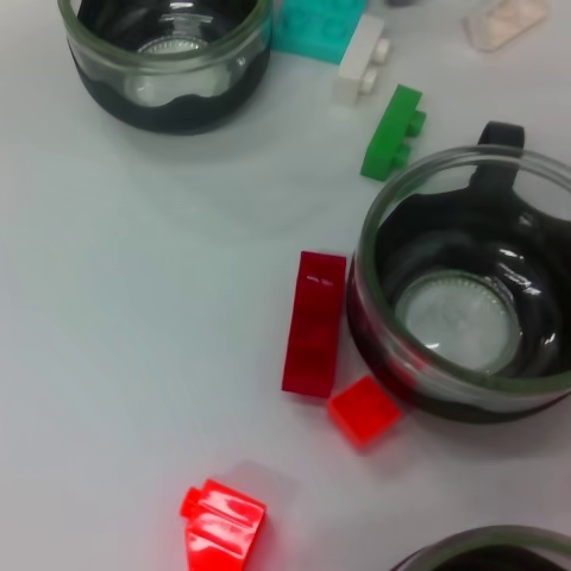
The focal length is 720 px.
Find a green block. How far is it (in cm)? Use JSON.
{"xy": [401, 121], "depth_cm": 26.3}
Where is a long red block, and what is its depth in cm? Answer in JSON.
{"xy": [224, 518], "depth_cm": 21.0}
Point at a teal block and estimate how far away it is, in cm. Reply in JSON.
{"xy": [314, 29], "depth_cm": 28.9}
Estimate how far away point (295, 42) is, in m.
0.289
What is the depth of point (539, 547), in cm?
18.3
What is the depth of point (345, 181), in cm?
26.7
